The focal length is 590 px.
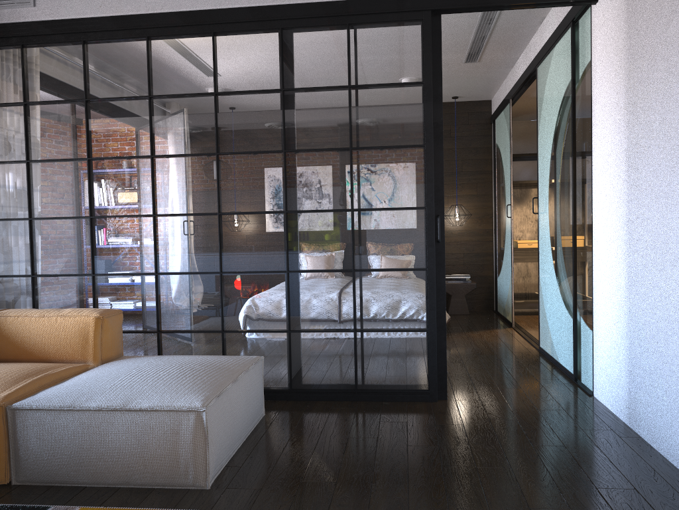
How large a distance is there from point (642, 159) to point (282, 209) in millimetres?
2011

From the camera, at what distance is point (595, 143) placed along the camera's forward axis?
3.54 metres

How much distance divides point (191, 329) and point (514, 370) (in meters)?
2.36

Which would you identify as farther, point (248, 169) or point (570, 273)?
point (570, 273)

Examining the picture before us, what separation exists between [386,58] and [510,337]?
3236 millimetres

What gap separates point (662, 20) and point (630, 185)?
2.59ft

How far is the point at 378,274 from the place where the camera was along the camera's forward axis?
3630 millimetres

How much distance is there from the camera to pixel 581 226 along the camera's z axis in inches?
155

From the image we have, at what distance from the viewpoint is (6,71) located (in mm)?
3839

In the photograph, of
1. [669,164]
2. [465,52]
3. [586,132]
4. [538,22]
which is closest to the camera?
[669,164]

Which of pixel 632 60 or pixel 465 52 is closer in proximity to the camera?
pixel 632 60

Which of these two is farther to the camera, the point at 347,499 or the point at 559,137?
the point at 559,137

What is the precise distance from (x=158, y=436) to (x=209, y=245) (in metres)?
1.55

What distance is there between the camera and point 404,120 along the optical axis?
3571 mm

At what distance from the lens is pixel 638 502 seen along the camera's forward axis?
2231mm

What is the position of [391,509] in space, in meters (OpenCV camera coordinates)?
(0.20, 0.95, 2.23)

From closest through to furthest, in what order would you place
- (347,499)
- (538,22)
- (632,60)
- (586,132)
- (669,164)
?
1. (347,499)
2. (669,164)
3. (632,60)
4. (586,132)
5. (538,22)

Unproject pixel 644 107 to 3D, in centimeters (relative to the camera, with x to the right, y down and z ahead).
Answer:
(146, -72, 281)

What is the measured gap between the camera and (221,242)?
3730 mm

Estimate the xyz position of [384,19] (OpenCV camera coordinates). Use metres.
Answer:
(0.27, -1.44, 3.54)

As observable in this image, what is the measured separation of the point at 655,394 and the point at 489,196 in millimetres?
5128

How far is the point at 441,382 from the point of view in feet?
12.0

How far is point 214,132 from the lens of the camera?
3.70 m
